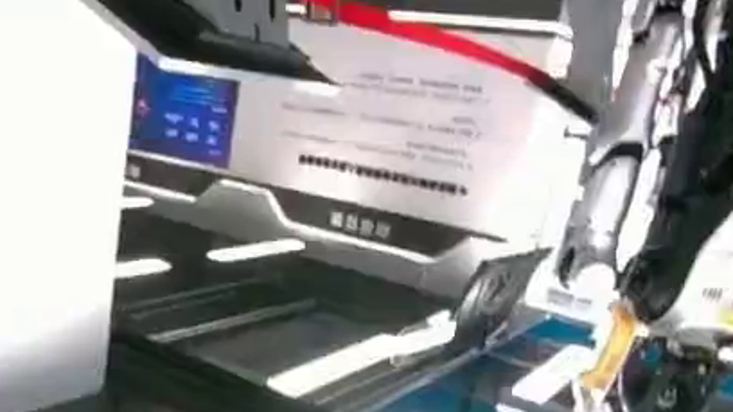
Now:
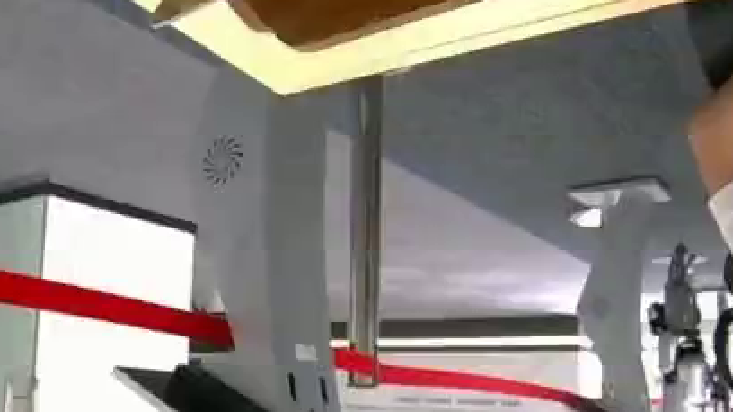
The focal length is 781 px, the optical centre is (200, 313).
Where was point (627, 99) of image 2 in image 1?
out of view
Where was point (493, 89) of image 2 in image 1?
out of view
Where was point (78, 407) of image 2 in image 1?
[20, 44]
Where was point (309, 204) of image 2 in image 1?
out of view
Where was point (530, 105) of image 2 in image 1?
out of view
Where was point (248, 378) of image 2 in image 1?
out of view
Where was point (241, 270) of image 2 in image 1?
out of view
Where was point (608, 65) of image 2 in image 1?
out of view
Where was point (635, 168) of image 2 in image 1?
out of view
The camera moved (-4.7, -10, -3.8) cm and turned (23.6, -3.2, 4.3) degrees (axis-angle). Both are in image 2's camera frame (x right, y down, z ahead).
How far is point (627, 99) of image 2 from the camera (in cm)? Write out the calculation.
In image 1: out of view, so can't triangulate
Depth by eye ≈ 225.9 cm
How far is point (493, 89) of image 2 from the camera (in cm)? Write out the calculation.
In image 1: out of view, so can't triangulate
Depth by eye ≈ 224.3 cm
